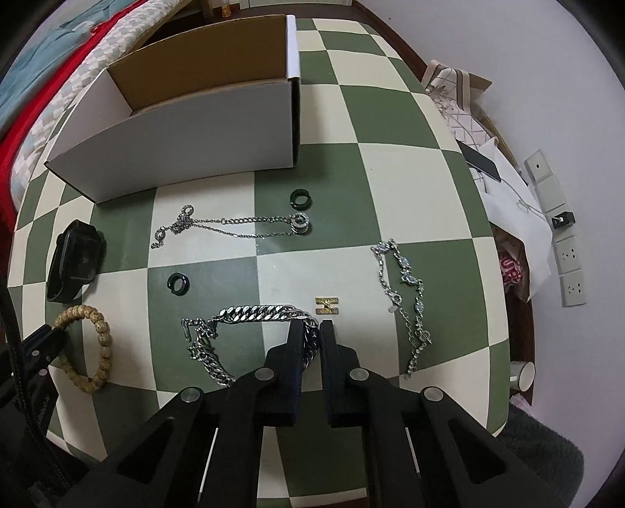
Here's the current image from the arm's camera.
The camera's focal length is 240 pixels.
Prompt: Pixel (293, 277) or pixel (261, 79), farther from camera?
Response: That would be pixel (261, 79).

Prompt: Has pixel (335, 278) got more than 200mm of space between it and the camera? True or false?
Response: False

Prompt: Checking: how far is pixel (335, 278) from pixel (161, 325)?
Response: Around 111mm, point to point.

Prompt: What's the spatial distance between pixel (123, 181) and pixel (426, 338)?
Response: 230mm

